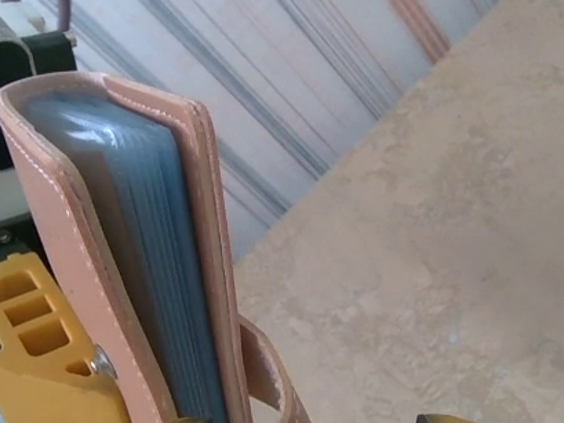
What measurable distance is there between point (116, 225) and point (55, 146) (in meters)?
0.016

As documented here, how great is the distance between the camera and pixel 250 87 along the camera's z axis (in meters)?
0.686

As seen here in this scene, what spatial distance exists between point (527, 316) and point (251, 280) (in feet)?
1.159

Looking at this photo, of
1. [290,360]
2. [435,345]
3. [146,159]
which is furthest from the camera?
[290,360]

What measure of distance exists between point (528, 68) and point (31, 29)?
1.607 ft

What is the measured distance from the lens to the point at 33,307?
0.152 m

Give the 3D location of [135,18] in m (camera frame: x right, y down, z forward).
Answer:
(-0.161, -0.213, 0.623)

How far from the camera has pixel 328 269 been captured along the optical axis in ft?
1.805

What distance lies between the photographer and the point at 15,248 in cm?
17.9

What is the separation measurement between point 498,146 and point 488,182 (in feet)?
0.143

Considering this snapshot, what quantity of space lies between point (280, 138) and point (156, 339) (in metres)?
0.639

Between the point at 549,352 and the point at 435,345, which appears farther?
the point at 435,345

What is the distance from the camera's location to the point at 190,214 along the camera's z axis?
0.087 m

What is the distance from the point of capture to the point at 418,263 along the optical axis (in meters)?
0.464

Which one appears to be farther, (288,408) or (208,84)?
(208,84)

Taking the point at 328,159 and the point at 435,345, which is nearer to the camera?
the point at 435,345

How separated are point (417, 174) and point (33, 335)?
0.459m

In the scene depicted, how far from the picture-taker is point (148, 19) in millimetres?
627

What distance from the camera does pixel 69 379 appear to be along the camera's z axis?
0.431 ft

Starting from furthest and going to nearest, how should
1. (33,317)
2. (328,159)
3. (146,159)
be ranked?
(328,159)
(33,317)
(146,159)

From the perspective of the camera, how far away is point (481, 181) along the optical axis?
1.558 feet

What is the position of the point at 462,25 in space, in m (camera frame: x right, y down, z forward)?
(0.239, -0.245, 0.718)

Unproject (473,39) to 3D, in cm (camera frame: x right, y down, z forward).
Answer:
(22.7, -20.3, 64.1)
